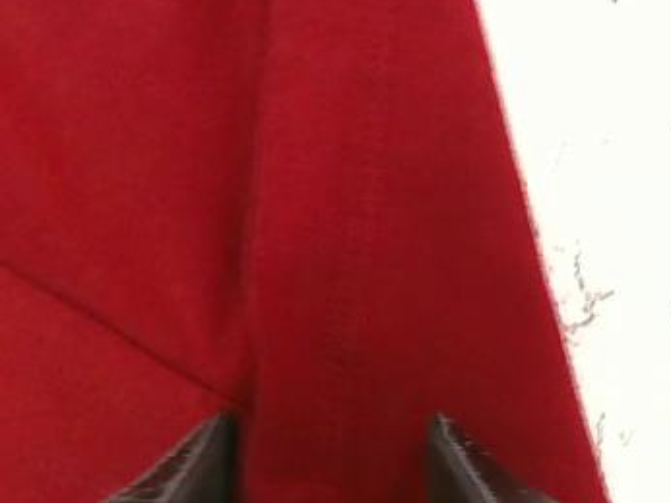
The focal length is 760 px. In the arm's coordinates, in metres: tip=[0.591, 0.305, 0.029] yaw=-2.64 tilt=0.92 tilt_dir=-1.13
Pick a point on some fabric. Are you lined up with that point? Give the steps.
Fabric: at (332, 447)
Going straight down, the gripper lands at: (327, 439)
Offset right in the image ≈ 0.000 m
Offset up in the image ≈ -0.001 m
Image right, in the arm's axes = (cos(yaw), sin(yaw)) = (cos(-2.64), sin(-2.64)) = (-0.877, -0.481)
Image up, in the arm's axes = (-sin(yaw), cos(yaw)) = (0.481, -0.877)
Move = offset right × image right + offset up × image up = 0.000 × (-0.877, -0.481) + (-0.001) × (0.481, -0.877) = (0.000, 0.001) m
Target = tip + move = (0.591, 0.305) + (0.000, 0.001) = (0.591, 0.306) m
Length of the move = √(0.000² + 0.001²) = 0.001 m
Lined up (within 0.02 m)? 0.001 < 0.02, so yes
